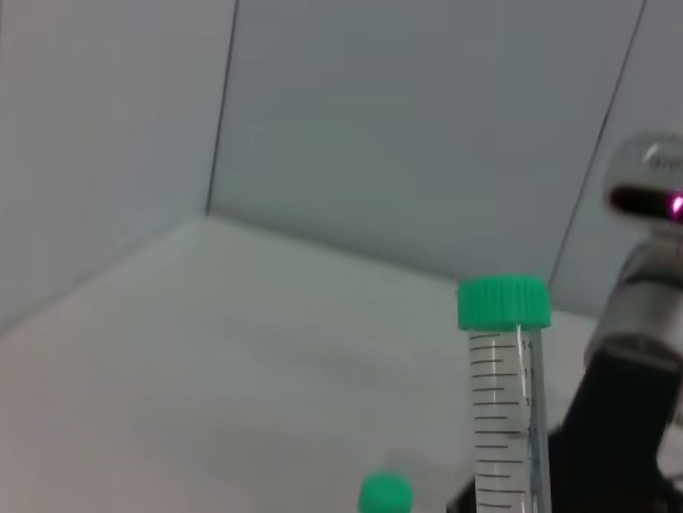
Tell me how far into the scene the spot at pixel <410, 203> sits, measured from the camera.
0.839 metres, roughly.
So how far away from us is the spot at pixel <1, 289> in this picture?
It's roughly 0.554 metres from the lens.
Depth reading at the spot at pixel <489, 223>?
About 0.831 metres from the camera.
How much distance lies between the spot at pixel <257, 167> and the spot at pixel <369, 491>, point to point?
It comes to 0.590 metres.
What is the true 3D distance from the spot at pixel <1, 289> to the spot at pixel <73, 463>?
Close to 0.170 metres.
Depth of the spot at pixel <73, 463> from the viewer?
Looks like 0.440 metres.
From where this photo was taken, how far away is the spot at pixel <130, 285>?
Its depth is about 0.642 metres.
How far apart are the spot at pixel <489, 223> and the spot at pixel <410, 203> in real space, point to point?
Somewhere around 0.082 metres.
